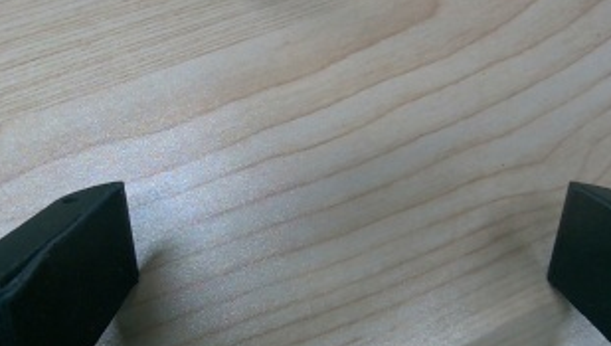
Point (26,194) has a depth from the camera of 13.7 centimetres.
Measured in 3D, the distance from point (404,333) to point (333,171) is 5.5 centimetres.
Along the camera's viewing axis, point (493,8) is 17.7 centimetres out.
